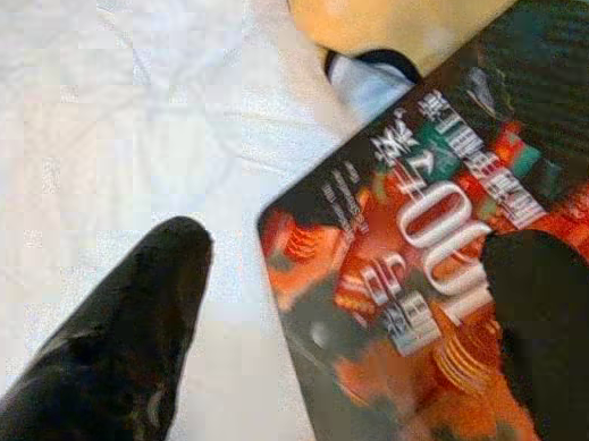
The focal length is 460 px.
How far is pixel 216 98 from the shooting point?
25.8 centimetres

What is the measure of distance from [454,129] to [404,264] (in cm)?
4.8

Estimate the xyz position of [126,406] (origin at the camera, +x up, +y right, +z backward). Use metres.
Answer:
(-0.026, -0.023, -0.065)

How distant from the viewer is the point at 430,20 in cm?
16.1

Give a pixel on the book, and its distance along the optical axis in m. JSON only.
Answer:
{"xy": [451, 281], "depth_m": 0.136}

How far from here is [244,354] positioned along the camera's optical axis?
0.620ft

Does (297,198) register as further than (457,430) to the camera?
Yes

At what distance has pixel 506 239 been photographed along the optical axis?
12.4cm

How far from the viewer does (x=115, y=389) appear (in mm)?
64

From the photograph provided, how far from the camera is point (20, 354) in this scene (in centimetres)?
25.7

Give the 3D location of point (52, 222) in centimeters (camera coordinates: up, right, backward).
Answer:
(-0.1, -14.8, -28.7)

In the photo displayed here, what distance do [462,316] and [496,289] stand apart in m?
0.02

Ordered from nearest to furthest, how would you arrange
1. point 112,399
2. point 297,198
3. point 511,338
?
1. point 112,399
2. point 511,338
3. point 297,198

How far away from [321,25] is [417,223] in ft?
0.28

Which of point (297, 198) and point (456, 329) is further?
point (297, 198)

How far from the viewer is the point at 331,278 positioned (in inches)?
6.50

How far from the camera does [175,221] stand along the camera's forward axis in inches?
3.97

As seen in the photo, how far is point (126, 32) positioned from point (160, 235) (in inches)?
11.76
